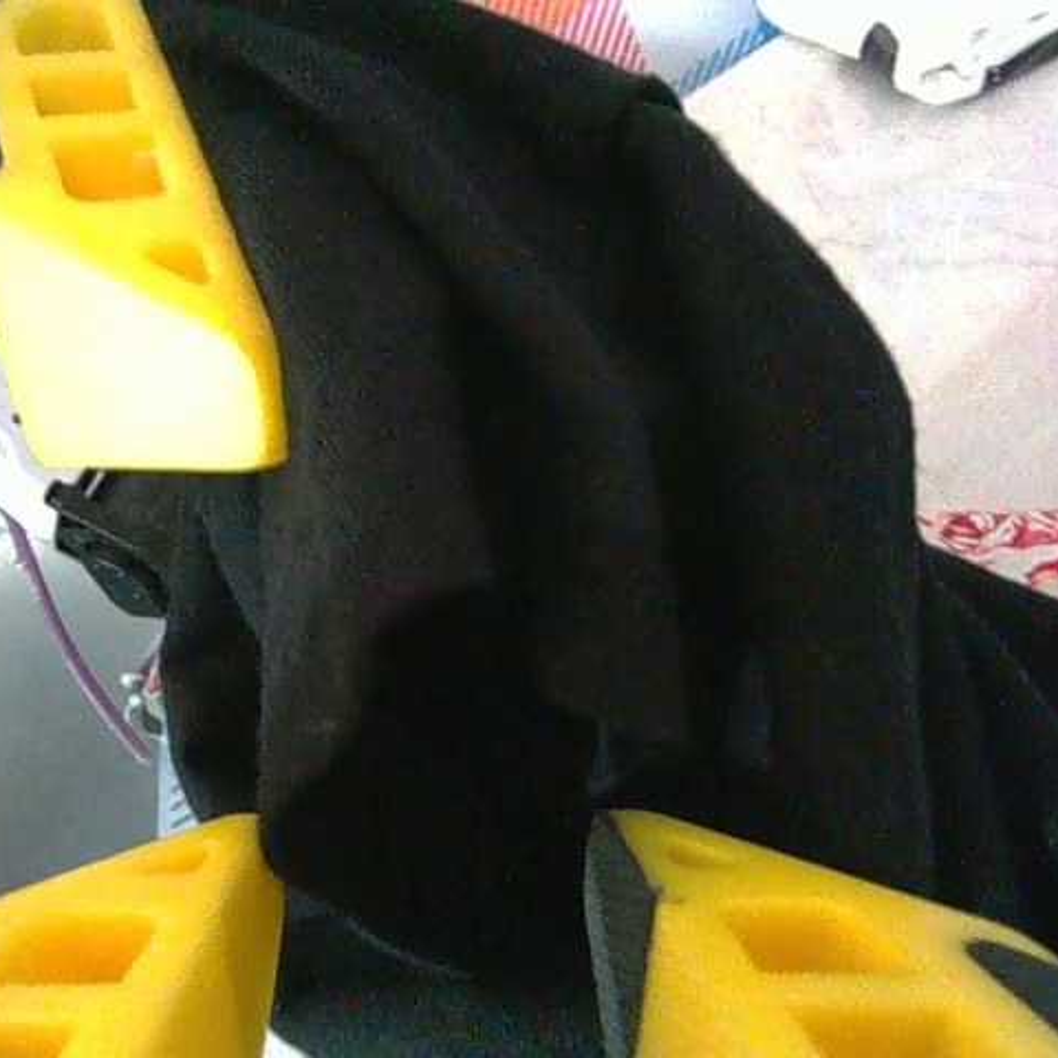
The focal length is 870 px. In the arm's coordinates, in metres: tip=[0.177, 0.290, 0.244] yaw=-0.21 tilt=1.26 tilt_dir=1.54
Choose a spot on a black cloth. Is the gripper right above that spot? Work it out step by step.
Black cloth: at (580, 552)
Spot straight below the gripper: (435, 858)
Offset right in the picture: about 0.027 m
Offset up in the picture: about 0.016 m
Picture right, in the arm's axes = (cos(yaw), sin(yaw)) = (cos(-0.21), sin(-0.21)) = (0.978, -0.208)
Picture up, in the arm's axes = (-sin(yaw), cos(yaw)) = (0.208, 0.978)
Move = offset right * picture right + offset up * picture up = 0.027 * (0.978, -0.208) + 0.016 * (0.208, 0.978) = (0.030, 0.010) m
New position = tip + move = (0.177, 0.290) + (0.030, 0.010) = (0.207, 0.300) m
Distance to move = sqrt(0.030^2 + 0.010^2) = 0.032 m
Lined up (within 0.02 m)? 0.032 >= 0.02, so no
